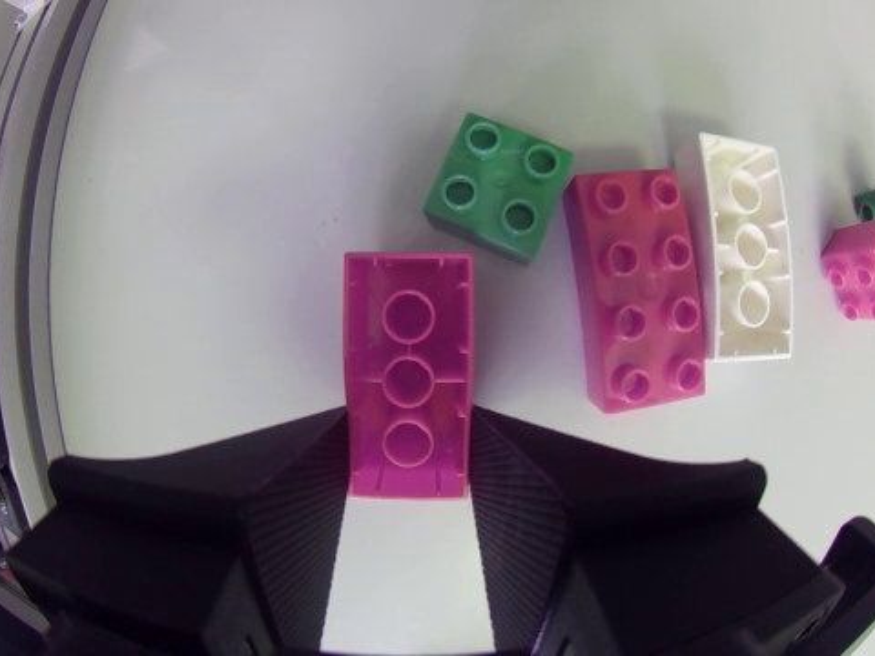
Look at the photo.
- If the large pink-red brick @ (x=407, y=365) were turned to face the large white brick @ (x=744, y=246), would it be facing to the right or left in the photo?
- Right.
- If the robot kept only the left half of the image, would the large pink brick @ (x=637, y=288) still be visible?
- No.
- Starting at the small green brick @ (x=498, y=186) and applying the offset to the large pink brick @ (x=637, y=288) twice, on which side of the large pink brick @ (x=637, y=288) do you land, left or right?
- Right.
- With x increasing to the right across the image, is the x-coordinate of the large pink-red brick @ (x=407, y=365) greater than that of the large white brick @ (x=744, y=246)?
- No.
